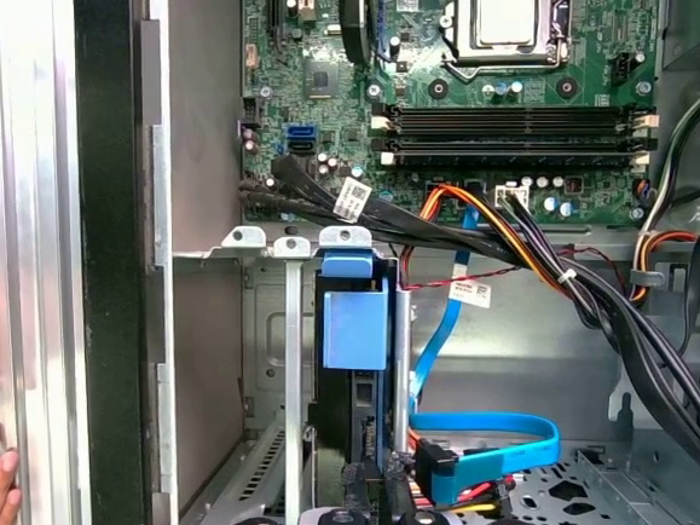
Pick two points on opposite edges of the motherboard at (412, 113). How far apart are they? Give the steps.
True size ≈ 23.5 cm
Opposite edges: (244, 113), (654, 113)
Size in pixels = 654 - 244 = 410 px
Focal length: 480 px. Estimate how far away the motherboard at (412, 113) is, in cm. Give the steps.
Distance = focal length · true size / size in pixels = 480 · 23.5 / 410 = 27.5 cm
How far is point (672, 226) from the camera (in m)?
0.29
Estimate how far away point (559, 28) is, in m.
0.27
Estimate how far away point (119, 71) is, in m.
0.14
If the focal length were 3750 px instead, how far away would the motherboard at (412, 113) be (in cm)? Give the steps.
Distance = focal length · true size / size in pixels = 3750 · 23.5 / 410 = 214.9 cm
